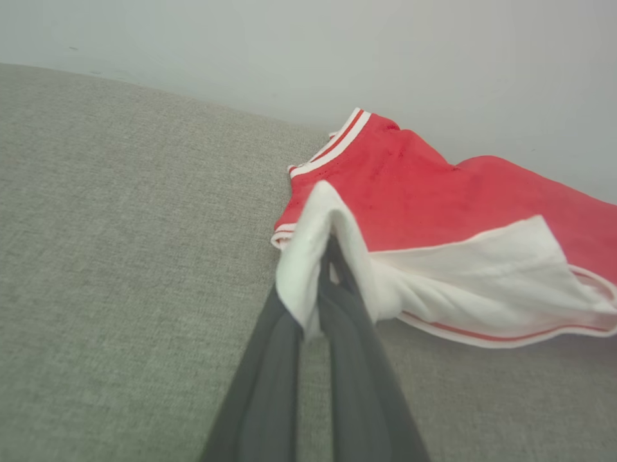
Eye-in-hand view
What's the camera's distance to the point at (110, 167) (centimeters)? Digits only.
20.5
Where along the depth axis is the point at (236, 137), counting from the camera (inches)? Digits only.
10.1
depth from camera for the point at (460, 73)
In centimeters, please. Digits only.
37.5
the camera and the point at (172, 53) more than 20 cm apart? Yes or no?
Yes.
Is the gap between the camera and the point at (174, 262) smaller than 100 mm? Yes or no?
No.
